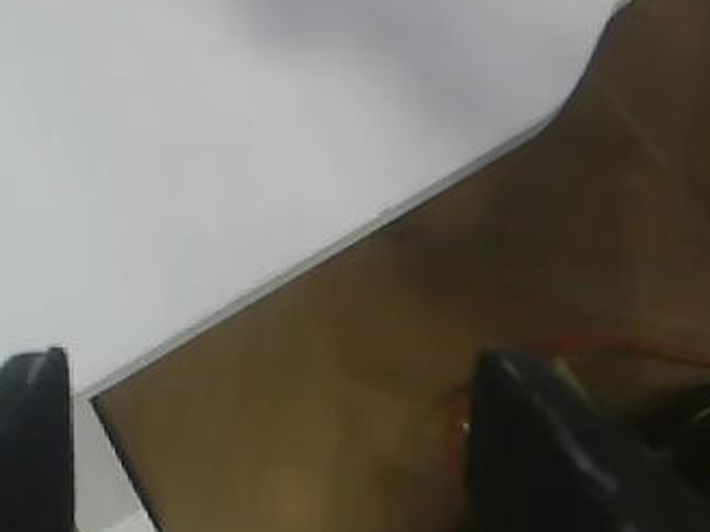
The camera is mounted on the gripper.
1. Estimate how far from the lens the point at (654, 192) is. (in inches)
Roughly 48.6 inches.
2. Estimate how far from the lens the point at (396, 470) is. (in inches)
Roughly 45.5 inches.
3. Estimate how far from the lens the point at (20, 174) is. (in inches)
Roughly 13.4 inches.
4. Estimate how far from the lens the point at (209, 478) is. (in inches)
Roughly 44.3 inches.
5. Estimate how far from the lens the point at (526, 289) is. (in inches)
Roughly 47.4 inches.
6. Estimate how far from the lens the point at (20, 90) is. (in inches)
Roughly 13.7 inches.
